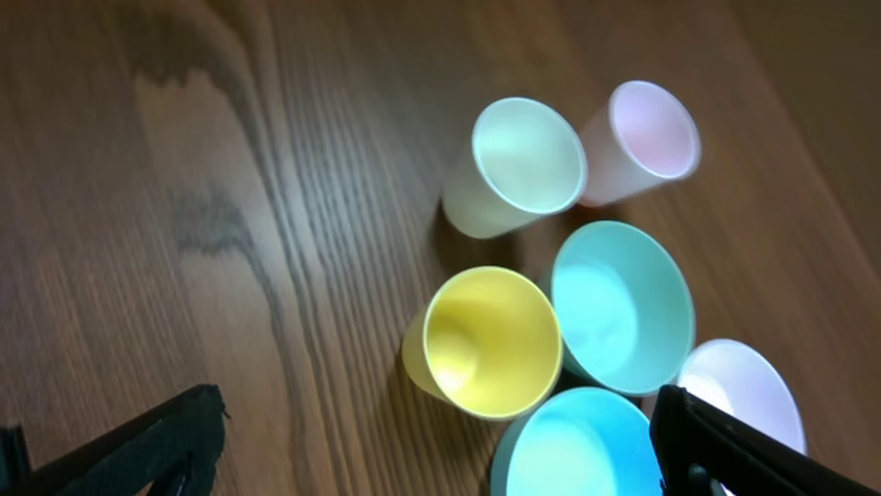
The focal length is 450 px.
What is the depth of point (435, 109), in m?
0.364
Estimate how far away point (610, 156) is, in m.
0.312
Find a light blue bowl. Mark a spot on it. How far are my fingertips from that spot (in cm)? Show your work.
Where the fingertips would meet: pixel (437, 407), depth: about 9.5 cm
Light blue bowl: pixel (613, 284), depth: about 36.6 cm
Forward = object depth - fingertip depth = 36.6 - 9.5 = 27.1 cm
Right of the fingertips: about 14.2 cm
Down from the fingertips: about -0.5 cm
Total distance = sqrt(forward^2 + right^2 + down^2) = sqrt(27.1^2 + 14.2^2 + (-0.5)^2) = 30.6 cm
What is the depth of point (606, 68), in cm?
44.9
